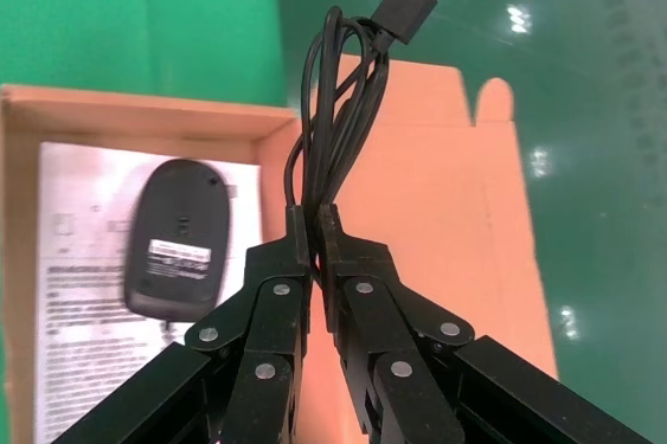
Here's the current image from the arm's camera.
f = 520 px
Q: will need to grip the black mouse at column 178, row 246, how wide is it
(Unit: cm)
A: In reality, the black mouse at column 178, row 246 is 5.9 centimeters wide.
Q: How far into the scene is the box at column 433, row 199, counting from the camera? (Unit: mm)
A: The z-distance from the camera to the box at column 433, row 199 is 377 millimeters.
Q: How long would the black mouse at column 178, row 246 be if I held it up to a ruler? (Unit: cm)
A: The true length of the black mouse at column 178, row 246, not its pixel size, is 9.9 centimeters.
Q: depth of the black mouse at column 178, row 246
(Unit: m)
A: Relative to the camera, the black mouse at column 178, row 246 sits at a depth of 0.311 meters.
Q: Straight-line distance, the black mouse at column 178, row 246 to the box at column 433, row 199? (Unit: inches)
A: Measured in 3D, the distance from the black mouse at column 178, row 246 to the box at column 433, row 199 is 7.4 inches.
